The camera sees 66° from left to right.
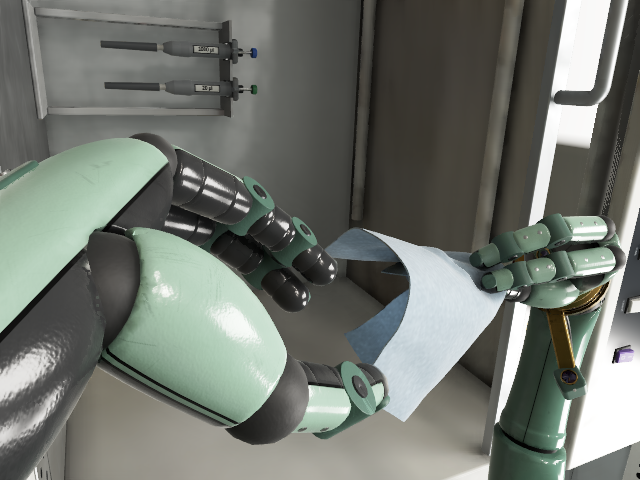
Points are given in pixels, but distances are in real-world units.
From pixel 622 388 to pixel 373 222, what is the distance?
54.5cm

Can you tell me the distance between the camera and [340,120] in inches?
42.12

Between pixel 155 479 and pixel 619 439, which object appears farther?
pixel 619 439

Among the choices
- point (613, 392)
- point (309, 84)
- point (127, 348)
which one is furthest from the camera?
point (309, 84)

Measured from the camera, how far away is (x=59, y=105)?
842mm

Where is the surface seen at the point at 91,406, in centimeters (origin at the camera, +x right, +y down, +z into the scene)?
(-32.2, 23.5, 69.4)

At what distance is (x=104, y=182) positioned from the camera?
0.085 m

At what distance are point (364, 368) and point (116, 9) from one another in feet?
2.941

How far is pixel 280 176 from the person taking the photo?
3.444ft

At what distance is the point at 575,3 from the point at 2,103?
0.527m

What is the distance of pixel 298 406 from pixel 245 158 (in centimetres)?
94.5

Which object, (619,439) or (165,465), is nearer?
(165,465)

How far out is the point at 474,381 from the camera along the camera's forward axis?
30.93 inches

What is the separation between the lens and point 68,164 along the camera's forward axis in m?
0.086

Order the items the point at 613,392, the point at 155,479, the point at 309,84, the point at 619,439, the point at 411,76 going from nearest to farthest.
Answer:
the point at 155,479, the point at 613,392, the point at 619,439, the point at 411,76, the point at 309,84

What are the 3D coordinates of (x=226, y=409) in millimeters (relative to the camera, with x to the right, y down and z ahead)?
(-16, 30, 86)

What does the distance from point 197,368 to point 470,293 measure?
18.3cm

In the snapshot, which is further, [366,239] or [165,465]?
[165,465]

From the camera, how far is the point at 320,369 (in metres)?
0.109

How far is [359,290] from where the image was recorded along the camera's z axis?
3.658 feet

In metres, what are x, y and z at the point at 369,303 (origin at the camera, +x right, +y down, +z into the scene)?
(0.106, 0.136, 1.051)

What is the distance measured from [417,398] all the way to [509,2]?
590 millimetres

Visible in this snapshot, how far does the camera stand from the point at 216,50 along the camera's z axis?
83.3 centimetres
